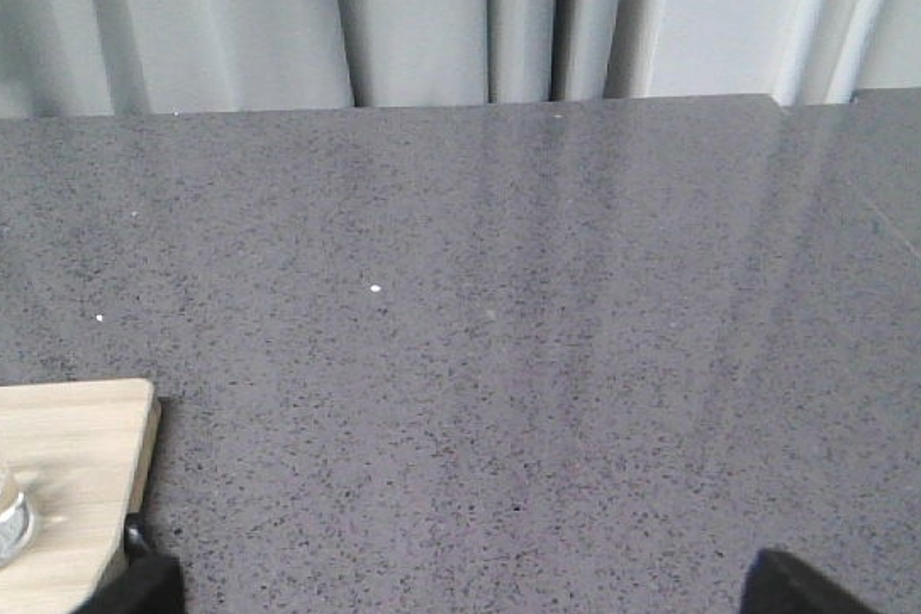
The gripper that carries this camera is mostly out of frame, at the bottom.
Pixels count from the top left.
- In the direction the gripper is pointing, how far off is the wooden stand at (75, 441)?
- The wooden stand at (75, 441): 24.1 cm.
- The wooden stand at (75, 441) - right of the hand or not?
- no
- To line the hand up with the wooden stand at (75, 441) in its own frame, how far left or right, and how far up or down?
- Shift 17.4 cm to the left and 8.2 cm down.
